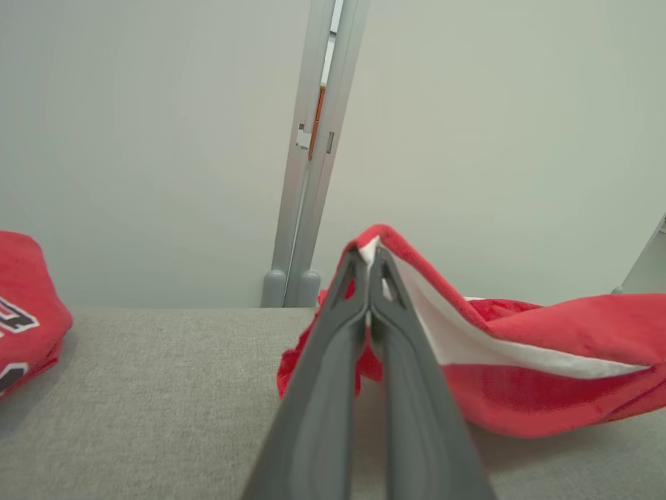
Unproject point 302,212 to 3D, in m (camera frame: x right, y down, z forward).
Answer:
(-0.052, -0.067, 0.593)

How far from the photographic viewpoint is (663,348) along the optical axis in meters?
0.188

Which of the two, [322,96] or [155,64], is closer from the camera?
[155,64]

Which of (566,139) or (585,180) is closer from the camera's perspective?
(566,139)

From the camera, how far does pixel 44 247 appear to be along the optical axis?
1.719 feet

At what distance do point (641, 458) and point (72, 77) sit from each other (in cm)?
71.2

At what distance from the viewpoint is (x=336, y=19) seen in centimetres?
46.3

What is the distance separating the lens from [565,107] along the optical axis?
61.0 centimetres

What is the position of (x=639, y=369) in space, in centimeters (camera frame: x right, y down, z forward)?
(18.0, 7.1, 18.3)

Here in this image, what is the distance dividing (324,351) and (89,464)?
0.617ft

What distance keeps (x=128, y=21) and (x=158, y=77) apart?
0.225ft

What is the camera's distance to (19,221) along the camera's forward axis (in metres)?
0.499

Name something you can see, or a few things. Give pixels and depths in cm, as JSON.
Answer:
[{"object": "garment", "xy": [571, 346], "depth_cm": 15.3}]

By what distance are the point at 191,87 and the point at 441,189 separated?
1.477 feet

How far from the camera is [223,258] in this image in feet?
1.971

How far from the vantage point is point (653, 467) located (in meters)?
0.231

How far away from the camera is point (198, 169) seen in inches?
20.55

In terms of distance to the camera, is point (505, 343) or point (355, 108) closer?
point (505, 343)
